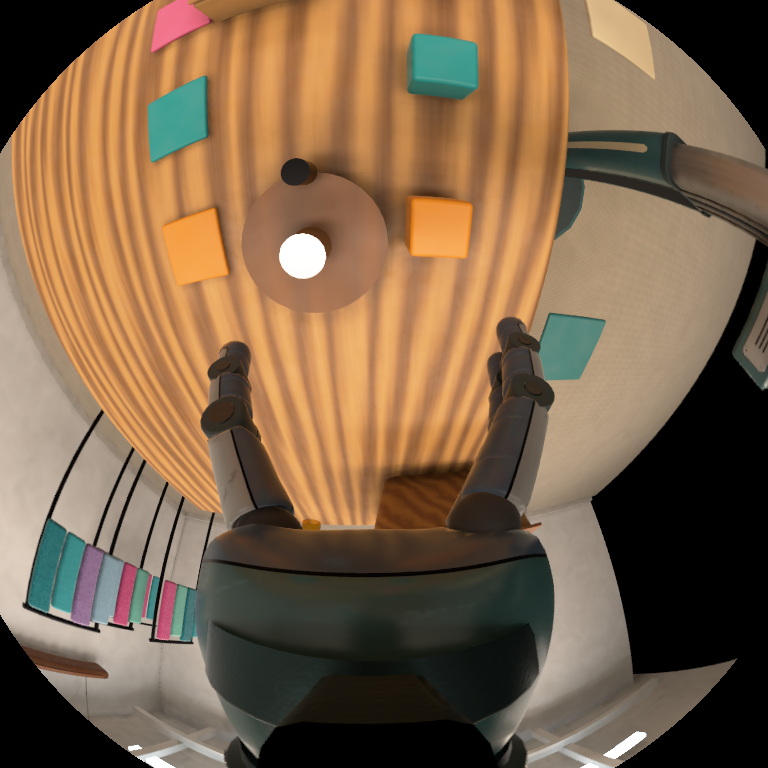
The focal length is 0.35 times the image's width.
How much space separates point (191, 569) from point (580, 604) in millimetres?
6243

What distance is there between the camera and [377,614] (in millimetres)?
26

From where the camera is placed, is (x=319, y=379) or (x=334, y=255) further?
(x=319, y=379)

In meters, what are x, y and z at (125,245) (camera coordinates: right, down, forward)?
(-0.370, -0.199, 0.221)

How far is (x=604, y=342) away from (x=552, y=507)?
3.571 meters

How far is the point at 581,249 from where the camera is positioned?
1054 mm

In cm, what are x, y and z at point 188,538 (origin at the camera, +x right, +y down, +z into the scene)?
(-338.4, 267.4, 326.7)

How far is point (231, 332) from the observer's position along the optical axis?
1.118ft

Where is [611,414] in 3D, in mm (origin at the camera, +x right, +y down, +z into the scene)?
(2307, 309, 2045)

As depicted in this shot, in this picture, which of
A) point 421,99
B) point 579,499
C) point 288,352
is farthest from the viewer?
point 579,499

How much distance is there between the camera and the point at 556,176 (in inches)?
8.10

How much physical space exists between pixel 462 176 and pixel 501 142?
66 mm

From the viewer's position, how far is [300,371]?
15.55 inches

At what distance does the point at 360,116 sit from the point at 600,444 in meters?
3.568

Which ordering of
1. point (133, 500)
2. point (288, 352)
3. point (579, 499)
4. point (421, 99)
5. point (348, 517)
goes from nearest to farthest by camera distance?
point (421, 99) < point (288, 352) < point (348, 517) < point (133, 500) < point (579, 499)

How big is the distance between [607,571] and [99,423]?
7761 millimetres

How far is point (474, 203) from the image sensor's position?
9.52 inches

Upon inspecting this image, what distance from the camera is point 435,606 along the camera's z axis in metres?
0.027

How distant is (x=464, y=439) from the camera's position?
52.8 cm

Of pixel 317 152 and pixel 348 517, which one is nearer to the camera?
pixel 317 152

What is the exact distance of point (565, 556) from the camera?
307.0cm

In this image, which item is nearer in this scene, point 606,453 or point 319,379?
point 319,379

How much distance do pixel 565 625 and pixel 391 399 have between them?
189.70 inches
